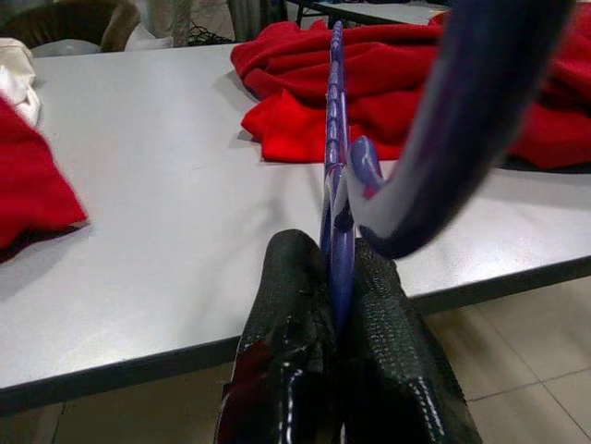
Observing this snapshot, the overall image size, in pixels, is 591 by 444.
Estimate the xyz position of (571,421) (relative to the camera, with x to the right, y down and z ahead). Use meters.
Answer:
(0.614, 0.446, 0.818)

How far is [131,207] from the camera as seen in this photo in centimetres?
24.1

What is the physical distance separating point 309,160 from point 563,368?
0.994 meters

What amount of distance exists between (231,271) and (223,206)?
0.205ft

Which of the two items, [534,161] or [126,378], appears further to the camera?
[534,161]

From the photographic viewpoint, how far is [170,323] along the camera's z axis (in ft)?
0.543

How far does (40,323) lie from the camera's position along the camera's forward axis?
16.7 centimetres

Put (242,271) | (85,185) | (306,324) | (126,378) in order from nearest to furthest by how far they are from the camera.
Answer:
(306,324) < (126,378) < (242,271) < (85,185)

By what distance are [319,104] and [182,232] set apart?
19.1 cm

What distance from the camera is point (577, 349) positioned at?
0.949 metres

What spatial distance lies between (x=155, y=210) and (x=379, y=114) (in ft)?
0.616

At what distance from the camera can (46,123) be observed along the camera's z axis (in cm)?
38.0

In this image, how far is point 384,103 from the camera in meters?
0.297

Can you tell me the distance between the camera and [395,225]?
5.3 centimetres

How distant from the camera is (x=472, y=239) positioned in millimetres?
210

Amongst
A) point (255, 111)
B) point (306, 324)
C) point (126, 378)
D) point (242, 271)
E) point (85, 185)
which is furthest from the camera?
point (255, 111)

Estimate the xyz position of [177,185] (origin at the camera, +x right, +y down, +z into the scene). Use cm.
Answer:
(-8.5, -2.5, 26.6)

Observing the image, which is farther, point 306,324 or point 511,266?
point 511,266

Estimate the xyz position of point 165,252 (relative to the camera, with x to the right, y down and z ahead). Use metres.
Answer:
(-0.072, 0.018, 0.205)

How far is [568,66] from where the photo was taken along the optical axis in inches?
9.51

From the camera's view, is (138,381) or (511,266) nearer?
(138,381)

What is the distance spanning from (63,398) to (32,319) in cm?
4.2

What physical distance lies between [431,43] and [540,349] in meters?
0.977
